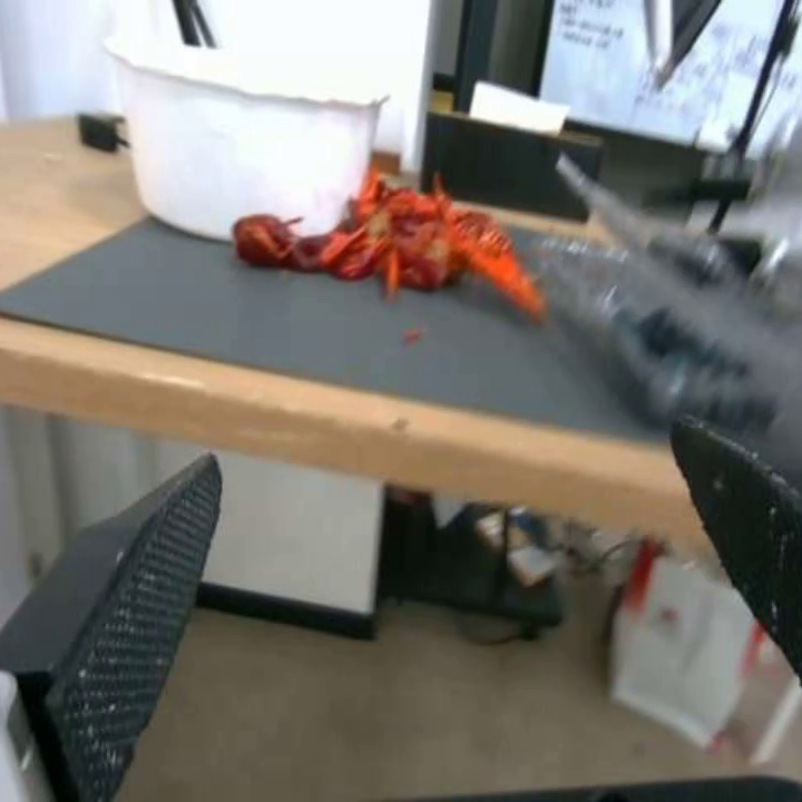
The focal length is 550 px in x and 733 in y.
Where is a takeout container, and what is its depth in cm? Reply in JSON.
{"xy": [240, 135], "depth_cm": 38.4}
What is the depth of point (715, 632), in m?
1.026
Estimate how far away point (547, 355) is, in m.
0.343
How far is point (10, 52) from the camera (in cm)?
85.2
